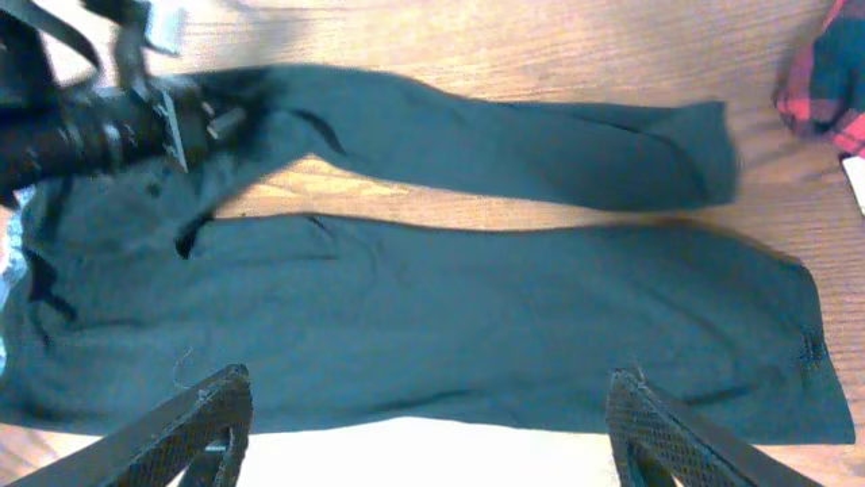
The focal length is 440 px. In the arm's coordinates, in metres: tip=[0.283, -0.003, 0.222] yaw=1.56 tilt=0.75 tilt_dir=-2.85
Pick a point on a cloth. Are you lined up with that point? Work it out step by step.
Cloth: pixel (385, 319)
Spot straight below the gripper: (518, 380)
Offset right in the image ≈ -0.100 m
Offset up in the image ≈ 0.044 m
Image right, in the arm's axes = (cos(yaw), sin(yaw)) = (cos(1.56), sin(1.56)) = (0.011, 1.000)
Image up, in the arm's axes = (-sin(yaw), cos(yaw)) = (-1.000, 0.011)
Move = offset right * image right + offset up * image up = -0.100 * (0.011, 1.000) + 0.044 * (-1.000, 0.011) = (-0.045, -0.100) m
Target = tip + move = (0.283, -0.003) + (-0.045, -0.100) = (0.238, -0.103) m
Length of the move = sqrt((-0.045)^2 + (-0.100)^2) = 0.110 m
Lined up (within 0.02 m)? 0.110 >= 0.02, so no
